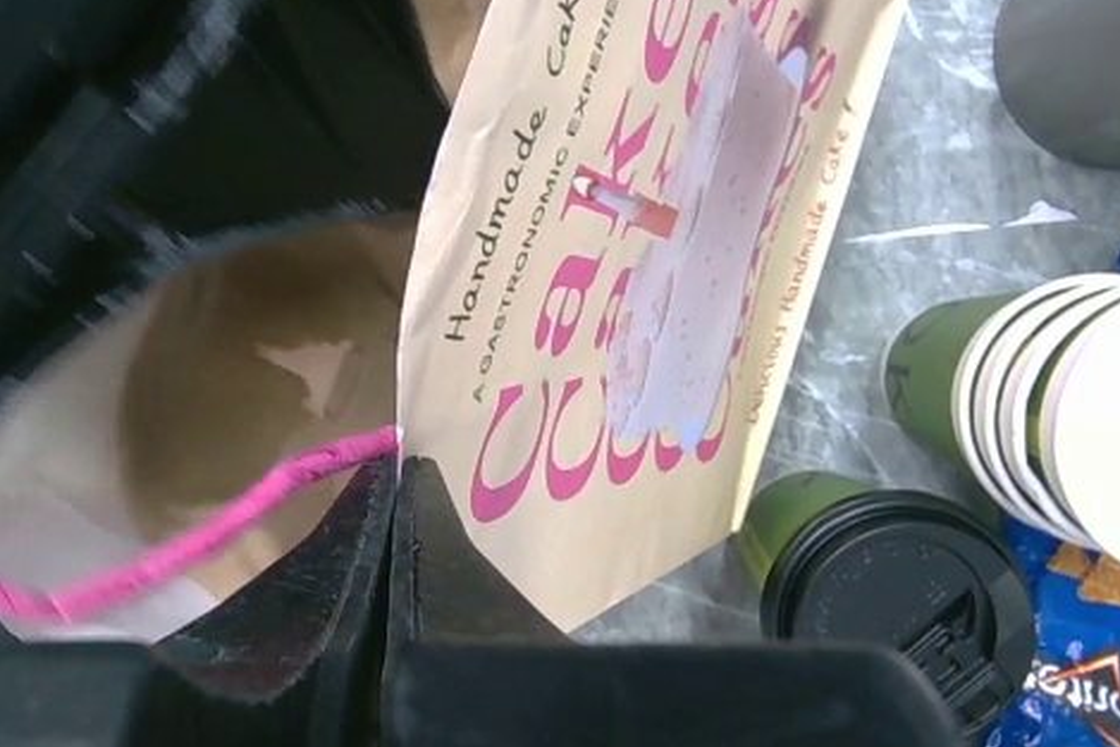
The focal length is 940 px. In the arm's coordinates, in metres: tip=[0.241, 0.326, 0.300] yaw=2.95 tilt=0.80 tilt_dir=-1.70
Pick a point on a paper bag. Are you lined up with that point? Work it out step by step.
Paper bag: pixel (667, 96)
Where the gripper would land if it went straight down: (472, 351)
Error right in the picture ≈ 0.048 m
Error up in the picture ≈ 0.067 m
Picture right, in the arm's axes = (cos(yaw), sin(yaw)) = (cos(2.95), sin(2.95)) = (-0.982, 0.190)
Picture up, in the arm's axes = (-sin(yaw), cos(yaw)) = (-0.190, -0.982)
Move = error right × picture right + error up × picture up = 0.048 × (-0.982, 0.190) + 0.067 × (-0.190, -0.982) = (-0.060, -0.057) m
Target = tip + move = (0.241, 0.326) + (-0.060, -0.057) = (0.181, 0.269) m
Distance to move = √((-0.060)² + (-0.057)²) = 0.083 m
Lined up (within 0.02 m)? 0.083 ≥ 0.02, so no
